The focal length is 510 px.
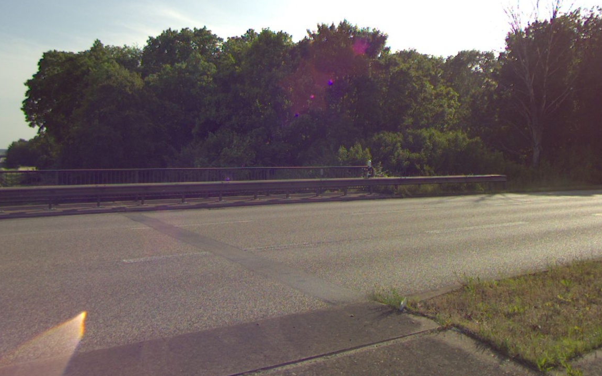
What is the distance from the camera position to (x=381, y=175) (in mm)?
20761

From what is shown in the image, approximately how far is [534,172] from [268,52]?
1691 centimetres

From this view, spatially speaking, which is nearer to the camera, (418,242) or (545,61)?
(418,242)

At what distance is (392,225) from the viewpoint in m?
10.7

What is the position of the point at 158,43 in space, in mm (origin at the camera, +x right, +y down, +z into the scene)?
(-20040, -19418, 69410)

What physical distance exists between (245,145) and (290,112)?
9.31 meters

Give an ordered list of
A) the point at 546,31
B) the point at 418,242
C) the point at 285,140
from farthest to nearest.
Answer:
the point at 546,31 → the point at 285,140 → the point at 418,242

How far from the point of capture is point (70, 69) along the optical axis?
7226 cm

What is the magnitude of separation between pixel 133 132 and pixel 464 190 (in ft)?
143

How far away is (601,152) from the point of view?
36.8 m

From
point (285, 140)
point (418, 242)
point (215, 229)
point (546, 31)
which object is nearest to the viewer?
point (418, 242)

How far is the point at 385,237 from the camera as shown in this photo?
8902 mm

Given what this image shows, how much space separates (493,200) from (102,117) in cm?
4418

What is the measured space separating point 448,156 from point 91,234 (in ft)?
71.2

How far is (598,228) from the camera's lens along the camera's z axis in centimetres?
1006

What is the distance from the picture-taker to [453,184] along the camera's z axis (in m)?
23.4

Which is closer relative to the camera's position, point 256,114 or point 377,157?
point 377,157

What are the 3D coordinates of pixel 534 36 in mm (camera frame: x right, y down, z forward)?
(18233, -11433, 41173)

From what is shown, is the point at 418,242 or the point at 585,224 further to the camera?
the point at 585,224

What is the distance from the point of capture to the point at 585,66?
123 ft

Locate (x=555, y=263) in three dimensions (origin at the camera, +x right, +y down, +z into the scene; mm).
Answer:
(2799, 786, 6021)

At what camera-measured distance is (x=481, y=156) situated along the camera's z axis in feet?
92.7

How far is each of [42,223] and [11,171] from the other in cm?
444
